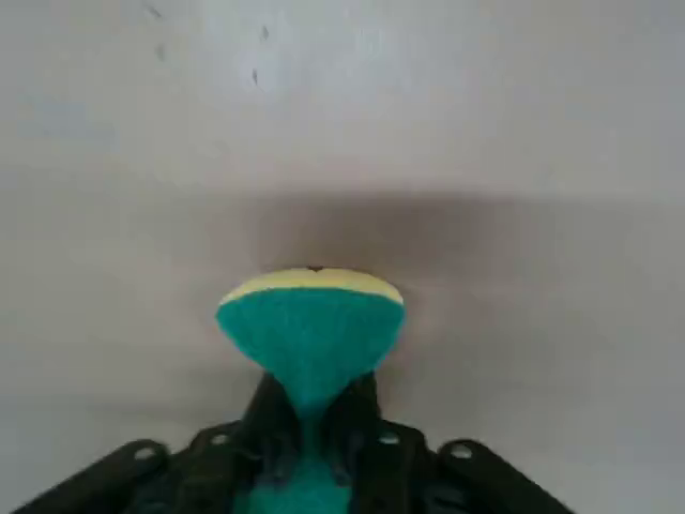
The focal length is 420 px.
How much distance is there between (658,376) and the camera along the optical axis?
166 mm

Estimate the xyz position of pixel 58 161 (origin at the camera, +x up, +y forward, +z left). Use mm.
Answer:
(38, 156, 109)

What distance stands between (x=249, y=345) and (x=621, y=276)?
13.8 centimetres

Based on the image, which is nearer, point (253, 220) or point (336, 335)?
point (336, 335)

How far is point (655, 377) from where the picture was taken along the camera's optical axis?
0.545ft

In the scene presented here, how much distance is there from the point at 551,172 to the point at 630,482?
0.474 ft

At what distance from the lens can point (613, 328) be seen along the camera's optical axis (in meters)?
0.161

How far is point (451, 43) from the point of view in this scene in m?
0.135

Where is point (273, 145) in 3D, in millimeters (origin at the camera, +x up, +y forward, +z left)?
(42, 149, 26)

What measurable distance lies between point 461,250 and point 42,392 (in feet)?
0.648

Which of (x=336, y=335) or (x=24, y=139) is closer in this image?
(x=336, y=335)

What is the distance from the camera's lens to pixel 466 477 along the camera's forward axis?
3.49 inches

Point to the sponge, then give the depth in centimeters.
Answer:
(310,333), 12.9 centimeters

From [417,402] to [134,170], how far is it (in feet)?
0.482

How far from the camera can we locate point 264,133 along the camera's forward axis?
148 millimetres

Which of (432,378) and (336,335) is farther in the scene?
(432,378)

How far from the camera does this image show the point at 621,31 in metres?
0.131

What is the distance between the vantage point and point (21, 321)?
17.9 cm
